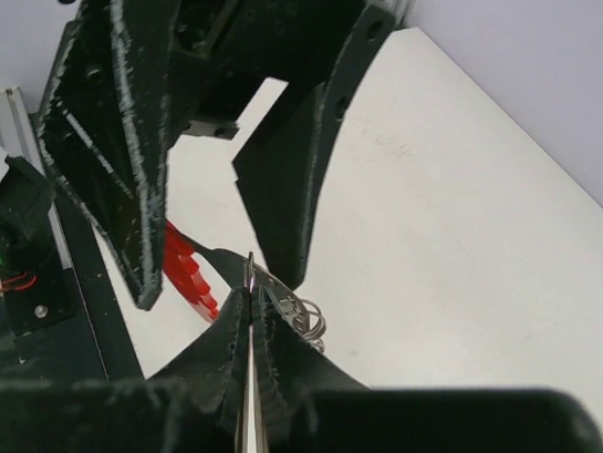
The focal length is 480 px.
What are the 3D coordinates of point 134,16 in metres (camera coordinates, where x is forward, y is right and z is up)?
(0.136, -0.049, 0.061)

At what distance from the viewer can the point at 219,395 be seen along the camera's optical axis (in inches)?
2.69

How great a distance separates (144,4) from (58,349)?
464 mm

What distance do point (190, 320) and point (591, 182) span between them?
63.4 cm

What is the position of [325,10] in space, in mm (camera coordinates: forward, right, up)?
(193, 9, 86)

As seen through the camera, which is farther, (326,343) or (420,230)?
(420,230)

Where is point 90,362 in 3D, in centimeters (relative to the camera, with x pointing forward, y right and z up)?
(49.3, -22.9, -14.8)

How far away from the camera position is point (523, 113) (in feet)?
2.72

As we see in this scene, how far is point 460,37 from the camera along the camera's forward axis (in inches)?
35.02

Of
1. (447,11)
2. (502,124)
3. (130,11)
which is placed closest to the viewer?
(130,11)

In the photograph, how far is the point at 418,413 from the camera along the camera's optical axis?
0.03 meters

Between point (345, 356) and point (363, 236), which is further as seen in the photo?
point (363, 236)

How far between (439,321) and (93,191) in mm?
508

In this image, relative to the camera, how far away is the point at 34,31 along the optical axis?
0.66 meters

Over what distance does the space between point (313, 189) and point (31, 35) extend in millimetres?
656

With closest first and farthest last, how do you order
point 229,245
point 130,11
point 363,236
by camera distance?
point 130,11 → point 229,245 → point 363,236

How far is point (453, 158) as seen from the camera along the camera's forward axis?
2.516ft

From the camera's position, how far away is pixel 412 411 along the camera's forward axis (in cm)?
3.2

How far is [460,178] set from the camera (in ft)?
2.44

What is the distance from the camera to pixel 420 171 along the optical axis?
0.74 m

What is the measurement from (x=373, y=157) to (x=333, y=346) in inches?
12.33

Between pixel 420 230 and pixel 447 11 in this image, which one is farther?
pixel 447 11

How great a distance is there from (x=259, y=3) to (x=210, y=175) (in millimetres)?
503
